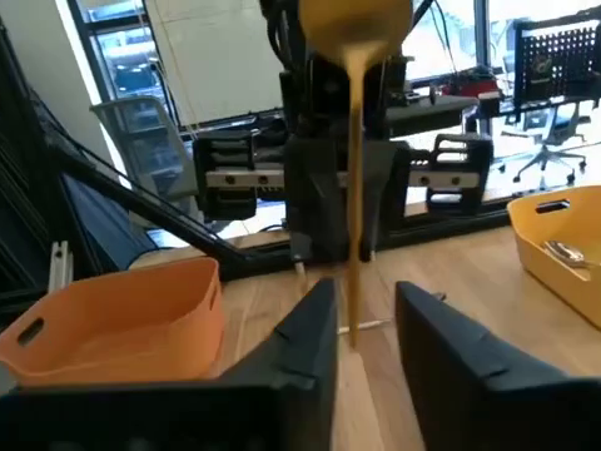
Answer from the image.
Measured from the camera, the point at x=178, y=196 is 953 millimetres away.
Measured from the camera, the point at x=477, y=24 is 3138 millimetres away.
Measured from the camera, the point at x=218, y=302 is 468 millimetres away.
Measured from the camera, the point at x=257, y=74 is 3019 millimetres away.
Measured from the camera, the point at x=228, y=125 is 3144 millimetres away.
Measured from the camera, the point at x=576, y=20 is 1902 millimetres away.
